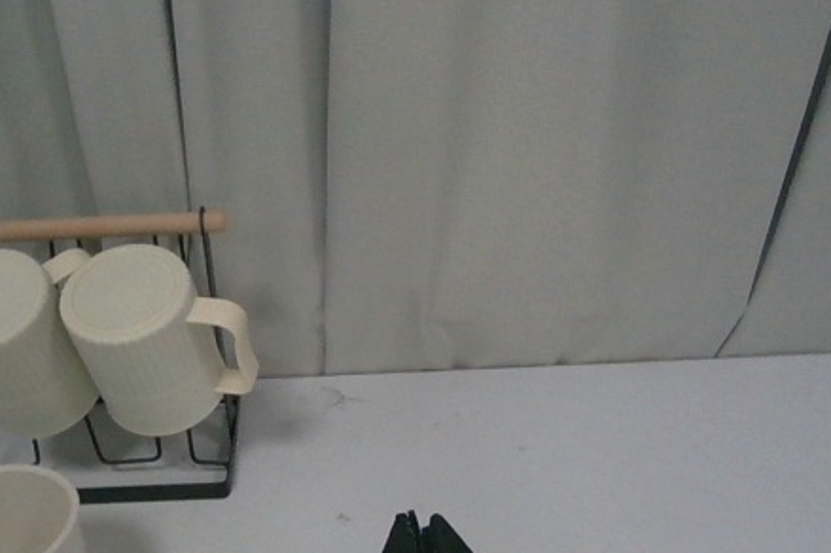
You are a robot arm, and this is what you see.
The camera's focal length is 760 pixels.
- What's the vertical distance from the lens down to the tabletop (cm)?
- It's 34.2 centimeters up.
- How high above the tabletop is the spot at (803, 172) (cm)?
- Its height is 17.8 centimeters.
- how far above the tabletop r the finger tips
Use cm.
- I'd estimate 27.1 centimeters.
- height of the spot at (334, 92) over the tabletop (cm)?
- Its height is 24.3 centimeters.
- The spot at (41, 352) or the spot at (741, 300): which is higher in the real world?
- It's the spot at (41, 352).
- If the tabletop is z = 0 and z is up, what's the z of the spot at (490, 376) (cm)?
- It's 0.0 centimeters up.
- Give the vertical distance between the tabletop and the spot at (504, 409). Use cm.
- Its height is 0.0 centimeters.
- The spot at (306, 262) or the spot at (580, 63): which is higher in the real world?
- It's the spot at (580, 63).
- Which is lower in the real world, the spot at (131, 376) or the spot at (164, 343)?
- It's the spot at (131, 376).
